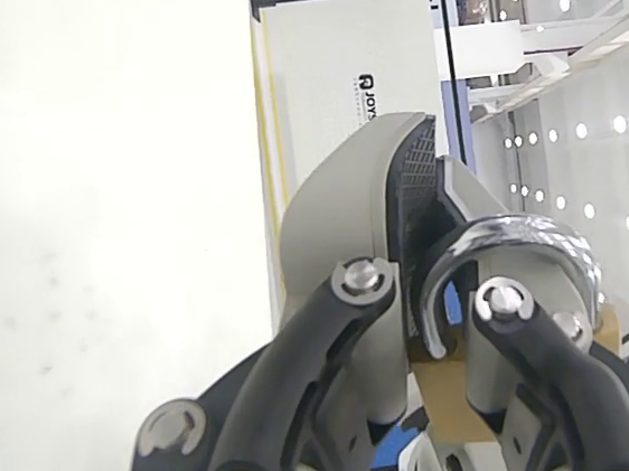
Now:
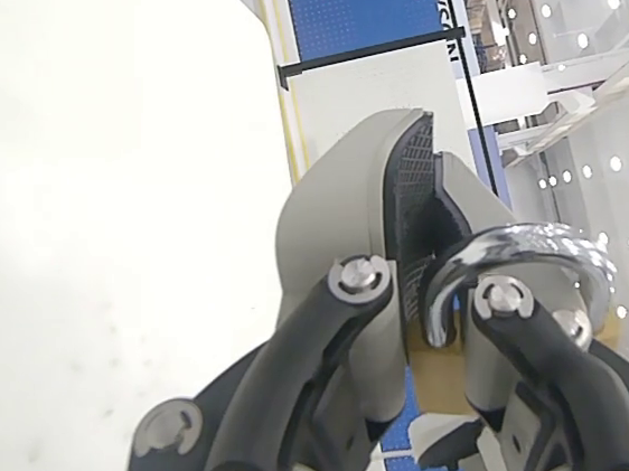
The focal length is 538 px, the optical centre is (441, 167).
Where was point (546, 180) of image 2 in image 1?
[512, 140]
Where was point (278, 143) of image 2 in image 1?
[246, 79]
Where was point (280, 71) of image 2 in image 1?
[253, 1]
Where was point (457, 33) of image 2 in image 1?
out of view
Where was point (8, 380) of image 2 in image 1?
out of view
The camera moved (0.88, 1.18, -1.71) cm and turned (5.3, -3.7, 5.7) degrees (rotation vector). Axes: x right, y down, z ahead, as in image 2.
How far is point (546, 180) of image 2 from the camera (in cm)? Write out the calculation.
In image 1: (512, 140)
Lens distortion: small
Without the rotation = (512, 140) rotated by (-5.3, 3.7, -5.7) degrees = (547, 181)
Parallax in x = 547 - 546 = 1 px, too small to triangulate
Estimated depth ≈ 1047.9 cm
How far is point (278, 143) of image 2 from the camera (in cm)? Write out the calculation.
In image 1: (246, 79)
Lens distortion: small
Without the rotation = (246, 79) rotated by (-5.3, 3.7, -5.7) degrees = (281, 148)
Parallax in y = 148 - 143 = 5 px, too small to triangulate
Estimated depth ≈ 65.7 cm
